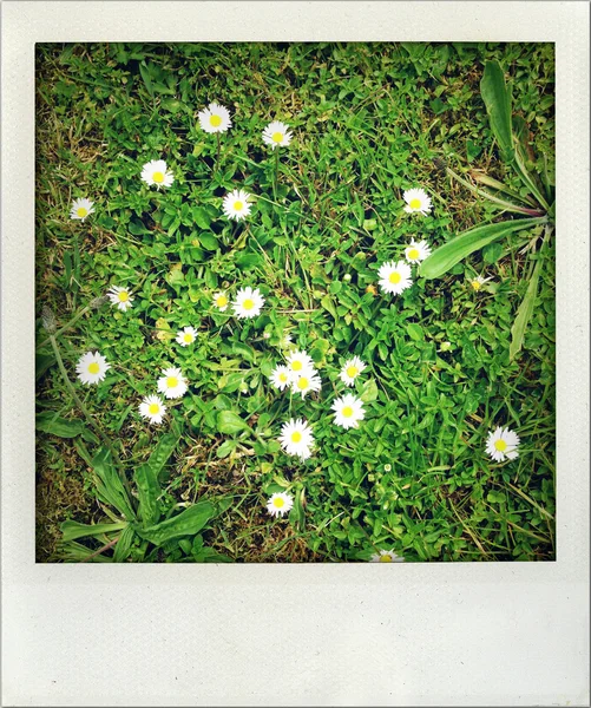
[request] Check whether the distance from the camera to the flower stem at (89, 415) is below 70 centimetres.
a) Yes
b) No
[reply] a
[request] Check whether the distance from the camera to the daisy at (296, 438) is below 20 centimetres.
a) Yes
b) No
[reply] b
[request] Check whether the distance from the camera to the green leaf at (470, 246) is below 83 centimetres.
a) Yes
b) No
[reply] a
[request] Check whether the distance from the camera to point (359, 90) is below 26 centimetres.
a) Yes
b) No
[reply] b
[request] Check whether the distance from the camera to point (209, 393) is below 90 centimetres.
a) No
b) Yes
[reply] b
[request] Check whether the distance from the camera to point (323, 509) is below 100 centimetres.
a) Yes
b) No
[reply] a
